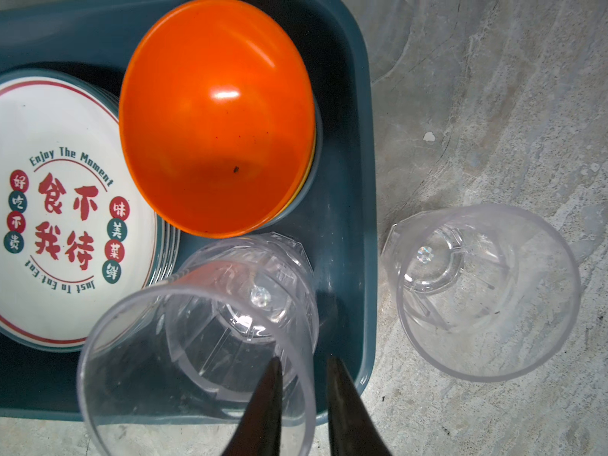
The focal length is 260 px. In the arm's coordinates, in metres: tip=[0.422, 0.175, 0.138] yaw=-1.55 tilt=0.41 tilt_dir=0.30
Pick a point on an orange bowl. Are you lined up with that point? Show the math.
Orange bowl: pixel (218, 121)
Going straight down, the gripper lands at: (318, 275)
Offset right in the picture ≈ -0.060 m
Offset up in the picture ≈ 0.106 m
Picture right, in the arm's axes = (cos(yaw), sin(yaw)) = (cos(-1.55), sin(-1.55)) = (0.021, -1.000)
Picture up, in the arm's axes = (-sin(yaw), cos(yaw)) = (1.000, 0.021)
Move = offset right × picture right + offset up × picture up = -0.060 × (0.021, -1.000) + 0.106 × (1.000, 0.021) = (0.105, 0.062) m
New position = tip + move = (0.422, 0.175) + (0.105, 0.062) = (0.527, 0.237) m
Length of the move = √(0.105² + 0.062²) = 0.122 m
Lined up (within 0.02 m)? 0.122 ≥ 0.02, so no
